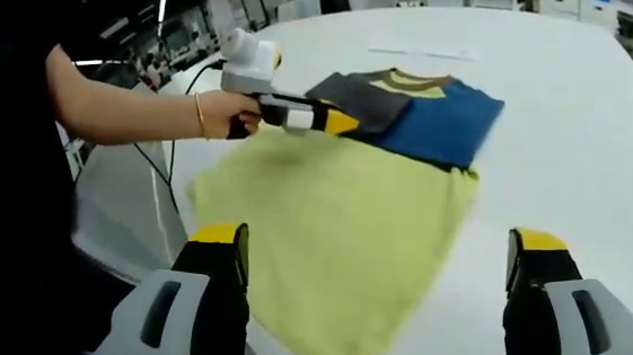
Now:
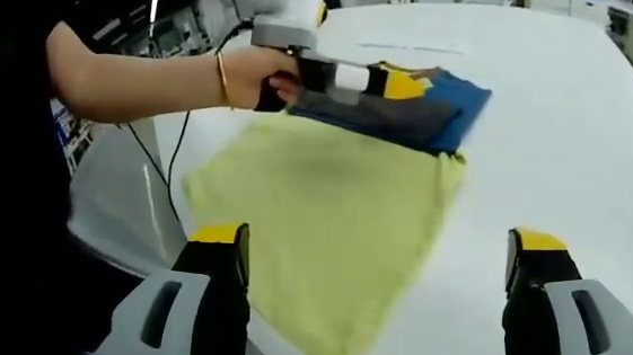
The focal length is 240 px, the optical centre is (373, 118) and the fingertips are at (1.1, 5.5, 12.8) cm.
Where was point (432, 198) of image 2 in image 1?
[443, 214]
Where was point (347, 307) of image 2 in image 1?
[353, 321]
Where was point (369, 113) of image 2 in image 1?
[378, 124]
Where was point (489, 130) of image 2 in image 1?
[501, 141]
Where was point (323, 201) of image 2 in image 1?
[328, 213]
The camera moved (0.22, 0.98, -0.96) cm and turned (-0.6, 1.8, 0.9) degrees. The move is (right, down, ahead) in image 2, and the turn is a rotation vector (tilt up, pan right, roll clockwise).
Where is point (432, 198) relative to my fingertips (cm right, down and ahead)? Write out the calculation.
Same point in image 1: (443, 214)
Lens distortion: too large to triangulate
Depth by eye ≈ 21.3 cm
Right of the camera ≈ 5.6 cm
Down from the camera ≈ 7.6 cm
From the fingertips = (right, down, depth) − fingertips = (5.6, 7.6, 21.3) − (1.1, 5.5, 12.8) = (4.5, 2.1, 8.5) cm
Between the fingers? no
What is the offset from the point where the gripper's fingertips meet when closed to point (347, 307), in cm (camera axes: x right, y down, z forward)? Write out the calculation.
Same point in image 1: (353, 321)
Lens distortion: too large to triangulate
Depth by eye ≈ 14.1 cm
Right of the camera ≈ -2.0 cm
Down from the camera ≈ 14.6 cm
From the fingertips = (right, down, depth) − fingertips = (-2.0, 14.6, 14.1) − (1.1, 5.5, 12.8) = (-3.1, 9.1, 1.3) cm
Between the fingers? no
